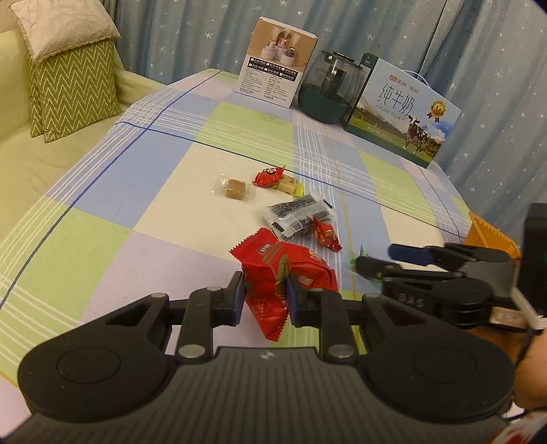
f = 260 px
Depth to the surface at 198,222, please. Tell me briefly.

24.3 centimeters or so.

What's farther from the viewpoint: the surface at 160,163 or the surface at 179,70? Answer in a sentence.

It would be the surface at 179,70.

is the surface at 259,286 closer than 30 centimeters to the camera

Yep

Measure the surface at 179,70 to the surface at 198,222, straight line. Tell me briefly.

Just about 103.9 centimeters.

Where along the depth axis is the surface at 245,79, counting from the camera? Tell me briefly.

50.8 centimeters, roughly.

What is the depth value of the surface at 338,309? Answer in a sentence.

It's 8.4 centimeters away.

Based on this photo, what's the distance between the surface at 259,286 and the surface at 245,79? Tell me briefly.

Roughly 50.1 centimeters.

